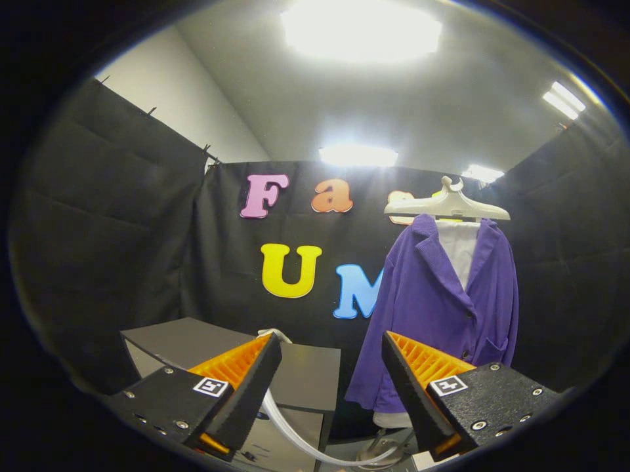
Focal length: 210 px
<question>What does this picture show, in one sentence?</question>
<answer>It shows a gripper's view of a purple jacket on a pale hanger in front of black curtains decorated with colourful letters.</answer>
<question>Give the 3D distance separating the purple jacket located at column 430, row 294 and pixel column 160, row 227. Report lengths in cm. Number only.</question>
<answer>113.8</answer>
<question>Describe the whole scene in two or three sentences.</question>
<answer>A gripper with black and orange fingers points toward a space enclosed by black curtains under bright ceiling lights. Colourful letter cutouts decorate the back curtain, and a purple jacket over a white garment hangs from a pale hanger on the right. A grey-topped cabinet stands on the left, with a pale tube or cable running near it.</answer>
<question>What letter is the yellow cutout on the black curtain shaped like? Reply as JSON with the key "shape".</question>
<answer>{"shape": "U"}</answer>
<question>Is pixel column 295, row 109 or the purple jacket located at column 430, row 294 the nearer one?</question>
<answer>purple jacket located at column 430, row 294</answer>
